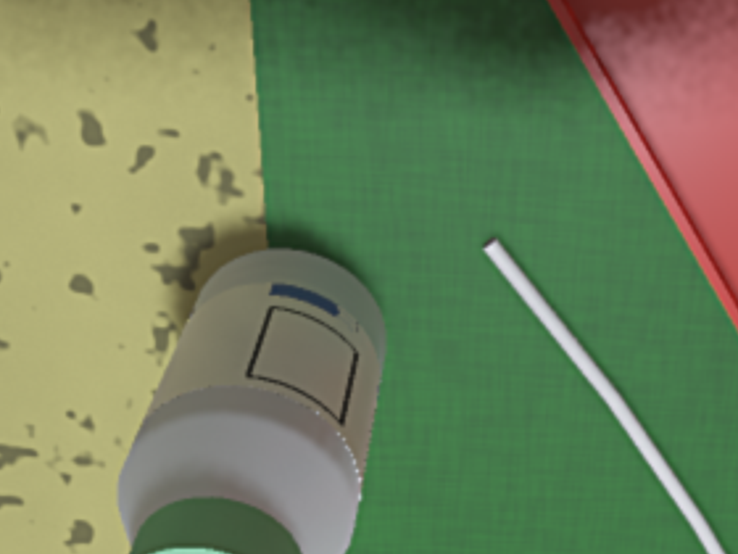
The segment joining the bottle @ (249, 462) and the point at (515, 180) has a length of 8.5cm.
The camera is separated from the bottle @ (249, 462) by 21.4cm.
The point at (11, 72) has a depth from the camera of 26.1cm.
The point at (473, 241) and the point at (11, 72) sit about 9.9cm from each other.
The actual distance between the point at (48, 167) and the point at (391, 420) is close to 9.4cm.
